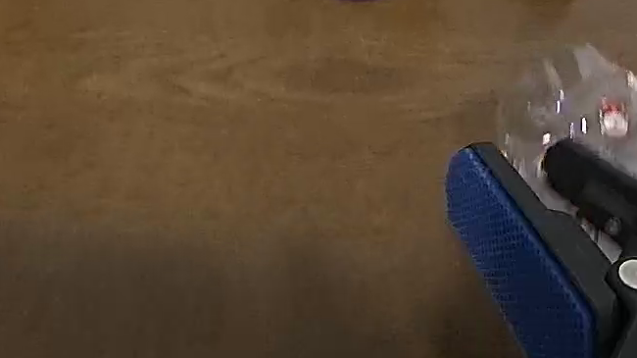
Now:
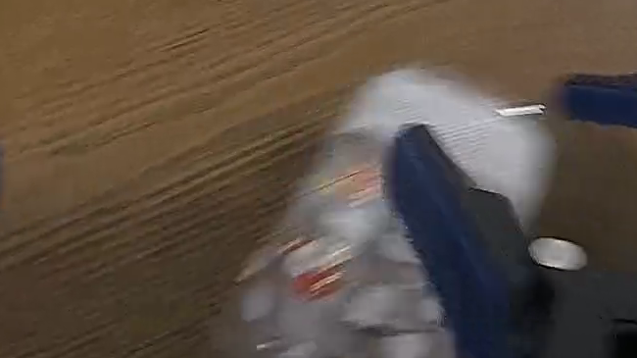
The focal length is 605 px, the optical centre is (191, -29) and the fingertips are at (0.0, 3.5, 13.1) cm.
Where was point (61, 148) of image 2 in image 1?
[462, 60]
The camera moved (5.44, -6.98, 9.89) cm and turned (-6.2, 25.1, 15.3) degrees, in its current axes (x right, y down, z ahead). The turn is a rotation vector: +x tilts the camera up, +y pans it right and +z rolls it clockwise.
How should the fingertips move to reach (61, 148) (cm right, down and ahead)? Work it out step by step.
In image 1: (462, 60)
Lens distortion: significant, but it mostly cancels in the depth
With the camera's turn undone = (462, 60) rotated by (6.2, -25.1, -15.3) degrees = (187, -45)
Shift in y = -45 - 148 = -193 px
Pixels from centre = -45 - (-29) = -16 px
Depth = (focal length * move down - pixels from centre * move ahead) / shift = (605 * (-6.98) - (-16) * 9.89) / (-193) = (-4222.9 - (-158.24)) / (-193) = -4064.66 / (-193) = 21.1 cm
Right of the camera ≈ -4.7 cm
Down from the camera ≈ 6.4 cm
From the fingertips = (right, down, depth) - fingertips = (-4.7, 6.4, 21.1) - (0.0, 3.5, 13.1) = (-4.7, 2.9, 8.0) cm
Between the fingers? no
